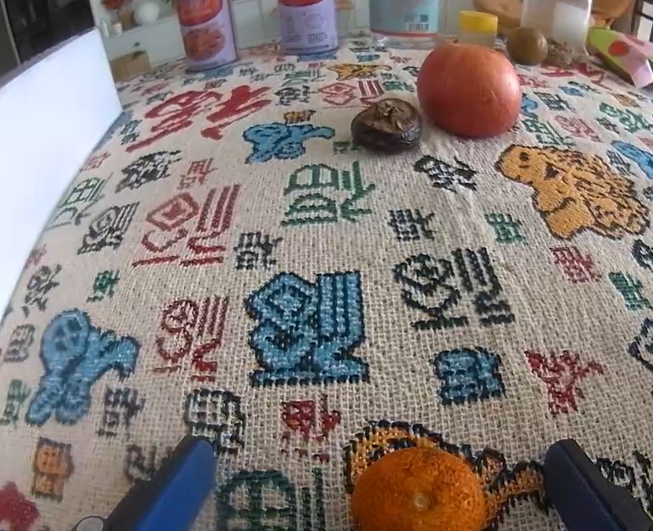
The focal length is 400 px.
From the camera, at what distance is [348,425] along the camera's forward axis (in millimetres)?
113

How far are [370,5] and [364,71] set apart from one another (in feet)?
0.436

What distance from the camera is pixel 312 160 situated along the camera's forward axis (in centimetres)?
22.6

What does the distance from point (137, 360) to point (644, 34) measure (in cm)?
259.0

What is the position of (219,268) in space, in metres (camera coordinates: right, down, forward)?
(-0.046, 0.001, 0.169)

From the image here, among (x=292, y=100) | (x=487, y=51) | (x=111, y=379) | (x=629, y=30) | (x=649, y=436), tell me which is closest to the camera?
(x=649, y=436)

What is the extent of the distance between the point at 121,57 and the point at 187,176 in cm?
295.3

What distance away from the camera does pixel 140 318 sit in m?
0.155

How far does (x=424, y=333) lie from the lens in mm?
135

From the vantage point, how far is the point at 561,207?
0.585ft

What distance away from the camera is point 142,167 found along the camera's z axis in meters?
0.254

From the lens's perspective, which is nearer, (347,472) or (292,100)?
(347,472)

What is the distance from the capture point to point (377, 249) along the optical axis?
166mm

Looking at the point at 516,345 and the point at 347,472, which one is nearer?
the point at 347,472

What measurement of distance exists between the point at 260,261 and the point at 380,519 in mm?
116

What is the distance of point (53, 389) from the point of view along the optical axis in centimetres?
13.4

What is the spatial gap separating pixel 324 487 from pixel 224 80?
0.381 meters

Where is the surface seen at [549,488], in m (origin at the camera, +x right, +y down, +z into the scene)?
(0.062, 0.061, 0.086)

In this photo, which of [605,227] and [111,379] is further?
[605,227]

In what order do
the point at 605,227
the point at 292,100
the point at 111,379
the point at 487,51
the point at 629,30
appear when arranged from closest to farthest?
the point at 111,379 < the point at 605,227 < the point at 487,51 < the point at 292,100 < the point at 629,30

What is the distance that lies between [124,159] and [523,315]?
281mm

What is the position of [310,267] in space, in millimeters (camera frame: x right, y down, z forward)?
(-6, 1, 164)

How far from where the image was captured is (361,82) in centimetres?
32.3
